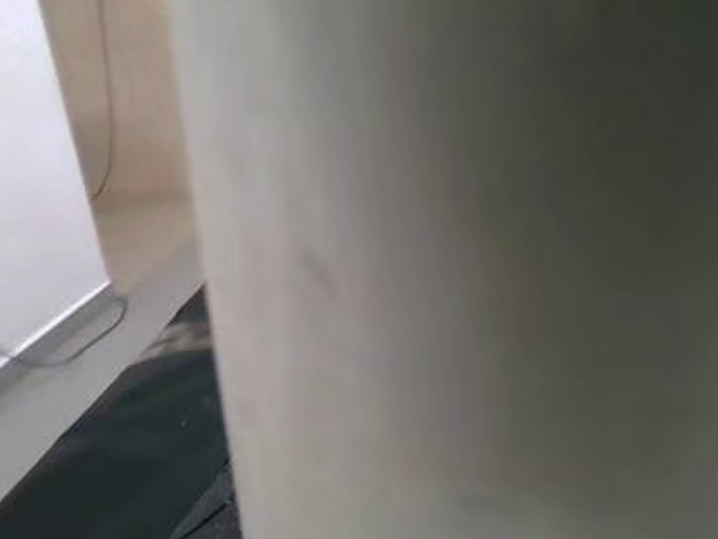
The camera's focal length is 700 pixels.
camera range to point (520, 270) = 1.7in
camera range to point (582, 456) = 1.8in
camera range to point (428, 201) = 1.7in
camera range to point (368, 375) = 1.9in
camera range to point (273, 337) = 2.0in
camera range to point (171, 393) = 16.9in
